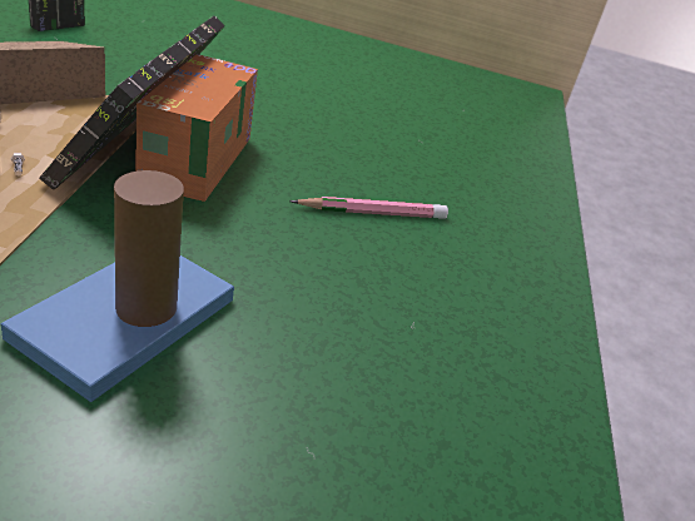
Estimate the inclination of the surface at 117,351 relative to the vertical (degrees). 90 degrees
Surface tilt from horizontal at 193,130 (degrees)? 90 degrees
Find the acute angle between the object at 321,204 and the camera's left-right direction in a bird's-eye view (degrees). 9 degrees
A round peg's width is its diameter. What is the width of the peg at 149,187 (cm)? 2.6cm
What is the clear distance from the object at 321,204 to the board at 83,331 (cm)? 9.1cm
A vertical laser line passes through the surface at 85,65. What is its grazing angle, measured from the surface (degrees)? 0 degrees
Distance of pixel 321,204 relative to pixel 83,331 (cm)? 16.9cm
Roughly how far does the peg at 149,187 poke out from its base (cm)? 6.5cm
